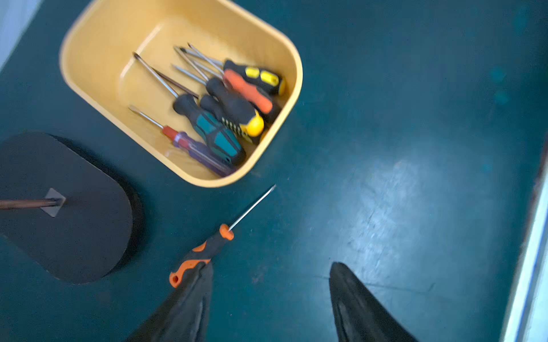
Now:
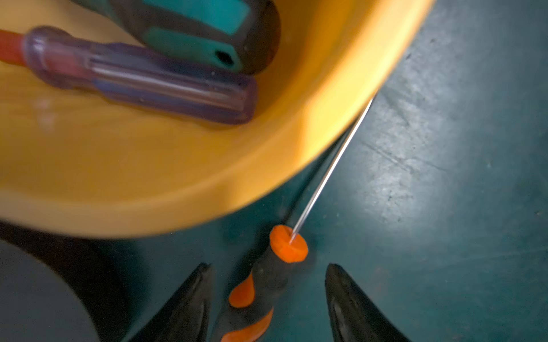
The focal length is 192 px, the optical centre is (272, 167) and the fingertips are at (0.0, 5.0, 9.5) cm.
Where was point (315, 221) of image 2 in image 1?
[239, 228]
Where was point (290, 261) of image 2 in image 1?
[225, 238]
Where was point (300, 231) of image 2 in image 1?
[232, 229]
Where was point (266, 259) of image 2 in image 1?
[215, 235]
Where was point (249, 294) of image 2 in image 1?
[202, 247]
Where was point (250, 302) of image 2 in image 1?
[201, 250]
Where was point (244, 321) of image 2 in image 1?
[195, 257]
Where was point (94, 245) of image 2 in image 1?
[138, 195]
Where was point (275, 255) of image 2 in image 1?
[220, 234]
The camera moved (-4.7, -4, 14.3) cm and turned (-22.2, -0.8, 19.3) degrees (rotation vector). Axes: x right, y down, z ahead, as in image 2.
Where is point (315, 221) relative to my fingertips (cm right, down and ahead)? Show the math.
Same point in image 1: (239, 228)
Lens distortion: small
Without the rotation = (239, 228) rotated by (22.2, 0.8, -19.3) degrees = (252, 160)
Shift in x = 252 − 315 = -63 px
Pixels from centre = 252 − 272 = -20 px
Depth = (focal length × move right − pixels from centre × move ahead) ÷ shift = (192 × (-4.7) − (-20) × 14.3) ÷ (-63) = (-902.4 − (-286)) ÷ (-63) = -616.4 ÷ (-63) = 9.8 cm
Right of the camera ≈ 2.2 cm
Down from the camera ≈ 2.6 cm
From the fingertips = (right, down, depth) − fingertips = (2.2, 2.6, 9.8) − (0.0, 5.0, 9.5) = (2.2, -2.4, 0.3) cm
Between the fingers? no
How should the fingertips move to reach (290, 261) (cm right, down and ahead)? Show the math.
Same point in image 1: (225, 238)
Lens distortion: small
Without the rotation = (225, 238) rotated by (22.2, 0.8, -19.3) degrees = (243, 172)
Shift in y = 172 − 261 = -89 px
Pixels from centre = 172 − 167 = 5 px
Depth = (focal length × move down − pixels from centre × move ahead) ÷ shift = (192 × (-4) − 5 × 14.3) ÷ (-89) = (-768 − 71.5) ÷ (-89) = -839.5 ÷ (-89) = 9.4 cm
Right of the camera ≈ 0.9 cm
Down from the camera ≈ 4.4 cm
From the fingertips = (right, down, depth) − fingertips = (0.9, 4.4, 9.4) − (0.0, 5.0, 9.5) = (0.9, -0.6, -0.1) cm
Between the fingers? yes
